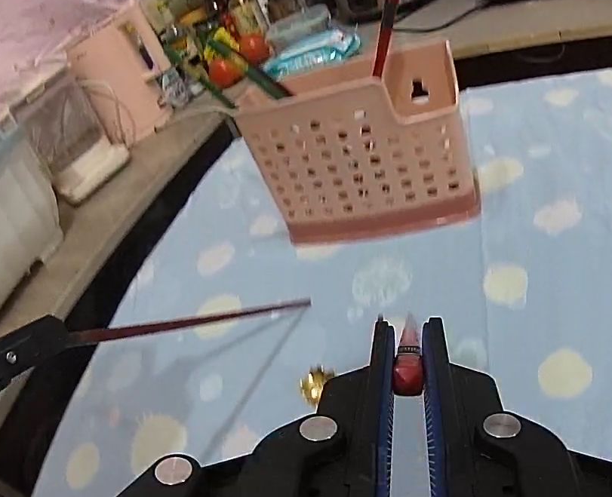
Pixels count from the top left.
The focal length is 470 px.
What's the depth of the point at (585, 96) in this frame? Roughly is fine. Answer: 45 centimetres
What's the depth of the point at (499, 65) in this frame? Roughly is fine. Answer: 72 centimetres
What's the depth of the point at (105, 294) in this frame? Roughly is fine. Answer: 57 centimetres
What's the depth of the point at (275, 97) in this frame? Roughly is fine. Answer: 36 centimetres
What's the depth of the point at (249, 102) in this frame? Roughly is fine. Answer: 40 centimetres
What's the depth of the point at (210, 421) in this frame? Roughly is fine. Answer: 34 centimetres
